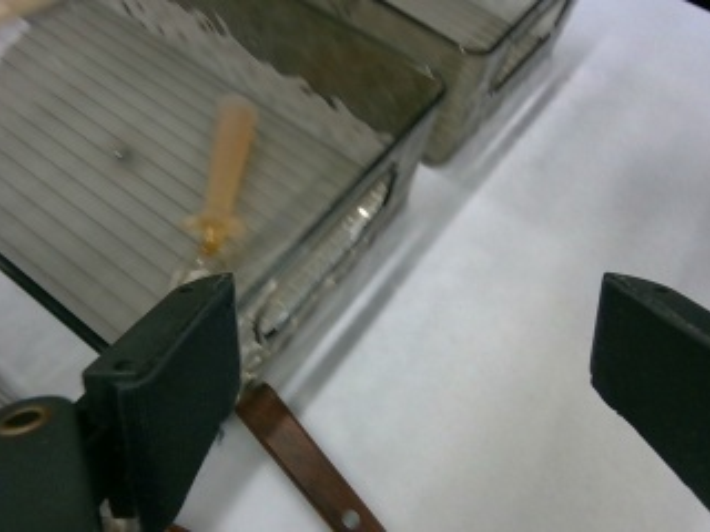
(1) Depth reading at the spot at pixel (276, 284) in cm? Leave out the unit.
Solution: 15.0
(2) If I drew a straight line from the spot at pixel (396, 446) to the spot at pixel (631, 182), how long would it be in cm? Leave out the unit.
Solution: 20.7
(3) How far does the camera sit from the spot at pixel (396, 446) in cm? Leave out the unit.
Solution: 19.5
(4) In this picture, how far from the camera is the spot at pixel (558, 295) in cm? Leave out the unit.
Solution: 23.5
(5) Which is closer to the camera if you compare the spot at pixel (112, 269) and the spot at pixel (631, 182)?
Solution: spot at pixel (112, 269)
